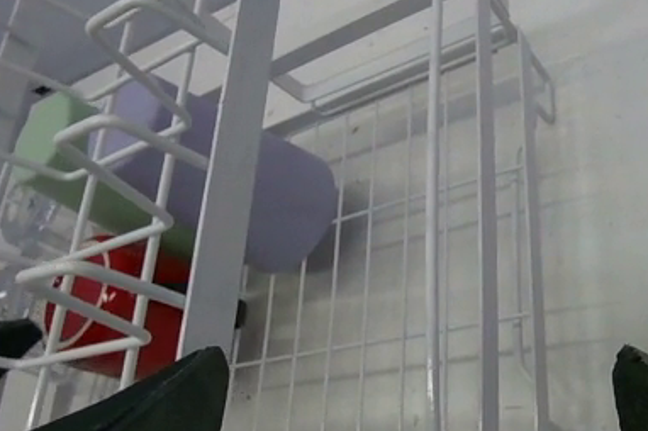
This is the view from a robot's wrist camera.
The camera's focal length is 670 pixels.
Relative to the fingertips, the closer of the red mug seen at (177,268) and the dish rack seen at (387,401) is the dish rack.
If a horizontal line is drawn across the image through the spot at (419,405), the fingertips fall above it.
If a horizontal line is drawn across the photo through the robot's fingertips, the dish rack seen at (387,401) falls below it.
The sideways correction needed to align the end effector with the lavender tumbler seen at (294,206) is 0.076 meters left.
